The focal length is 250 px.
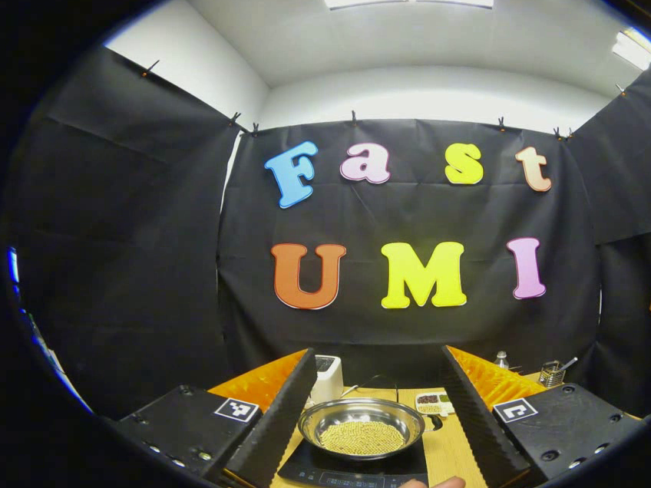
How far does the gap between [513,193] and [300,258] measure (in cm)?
100.0

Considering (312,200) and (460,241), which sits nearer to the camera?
(460,241)

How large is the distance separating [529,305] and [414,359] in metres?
0.54

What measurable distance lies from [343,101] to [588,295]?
7.389ft

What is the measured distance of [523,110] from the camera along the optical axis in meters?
1.15

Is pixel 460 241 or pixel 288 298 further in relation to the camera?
pixel 288 298

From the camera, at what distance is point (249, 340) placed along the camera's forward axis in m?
0.98

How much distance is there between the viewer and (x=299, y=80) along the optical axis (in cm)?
209.0

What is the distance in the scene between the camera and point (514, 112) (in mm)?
1169

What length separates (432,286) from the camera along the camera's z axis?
0.87 m

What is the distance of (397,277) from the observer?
0.91 metres

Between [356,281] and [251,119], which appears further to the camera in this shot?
[251,119]

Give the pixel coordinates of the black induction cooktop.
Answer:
(355, 472)

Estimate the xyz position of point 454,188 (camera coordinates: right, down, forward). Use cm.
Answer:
(54.2, -27.9, 92.5)

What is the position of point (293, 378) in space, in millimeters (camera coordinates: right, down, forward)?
(-20, 76, 108)

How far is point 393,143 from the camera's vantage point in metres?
1.05

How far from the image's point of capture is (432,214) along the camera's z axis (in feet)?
3.04

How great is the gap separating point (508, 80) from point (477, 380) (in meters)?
2.58
